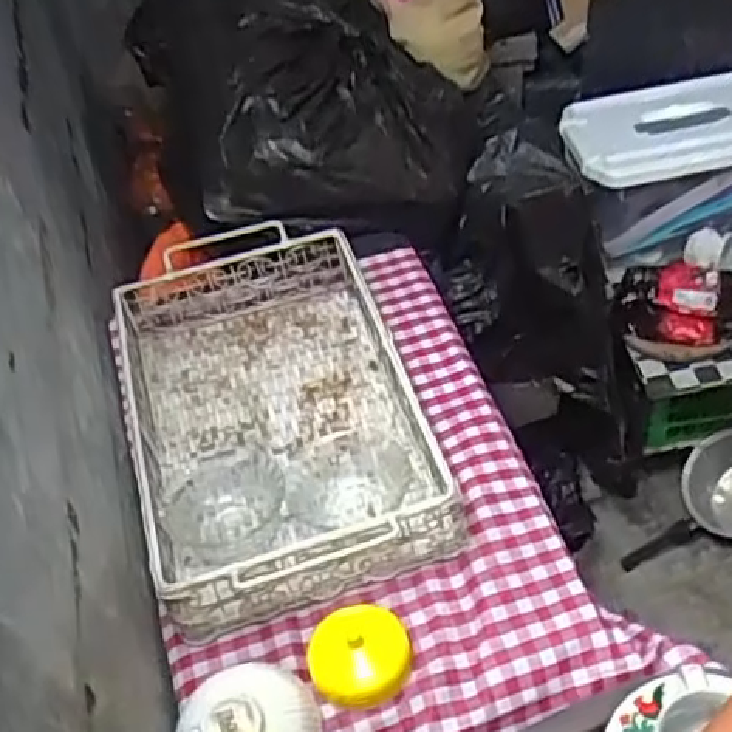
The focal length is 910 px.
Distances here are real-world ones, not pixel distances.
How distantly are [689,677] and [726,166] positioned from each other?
1114 millimetres

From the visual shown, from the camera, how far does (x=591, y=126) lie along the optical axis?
1562 millimetres

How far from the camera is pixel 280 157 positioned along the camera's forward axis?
1.034 meters

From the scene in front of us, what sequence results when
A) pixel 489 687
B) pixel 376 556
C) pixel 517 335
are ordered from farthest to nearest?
pixel 517 335
pixel 376 556
pixel 489 687

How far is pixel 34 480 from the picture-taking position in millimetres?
583

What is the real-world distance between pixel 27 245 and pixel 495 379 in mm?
759

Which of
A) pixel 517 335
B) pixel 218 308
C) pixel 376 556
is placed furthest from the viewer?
pixel 517 335

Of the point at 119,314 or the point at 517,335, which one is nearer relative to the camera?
the point at 119,314

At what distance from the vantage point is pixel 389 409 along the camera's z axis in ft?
3.043

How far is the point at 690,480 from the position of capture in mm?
1653

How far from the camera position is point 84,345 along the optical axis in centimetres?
88.9

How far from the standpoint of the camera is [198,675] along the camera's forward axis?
0.735 metres

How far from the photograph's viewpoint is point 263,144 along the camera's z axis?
102.5cm

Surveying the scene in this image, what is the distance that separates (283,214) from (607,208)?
671mm

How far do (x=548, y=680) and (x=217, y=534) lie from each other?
332 millimetres

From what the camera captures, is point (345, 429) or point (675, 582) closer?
point (345, 429)

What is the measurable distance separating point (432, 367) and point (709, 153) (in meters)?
0.845

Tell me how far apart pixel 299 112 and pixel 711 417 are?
967 millimetres

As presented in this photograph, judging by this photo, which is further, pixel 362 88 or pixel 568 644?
pixel 362 88

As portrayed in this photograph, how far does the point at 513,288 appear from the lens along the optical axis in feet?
4.051

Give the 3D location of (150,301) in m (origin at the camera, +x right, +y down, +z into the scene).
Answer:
(-0.239, -0.072, 1.039)

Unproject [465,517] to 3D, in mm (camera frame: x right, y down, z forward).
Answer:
(89, 136, 800)

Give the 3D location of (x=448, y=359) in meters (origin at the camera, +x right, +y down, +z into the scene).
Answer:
(0.088, -0.006, 0.961)
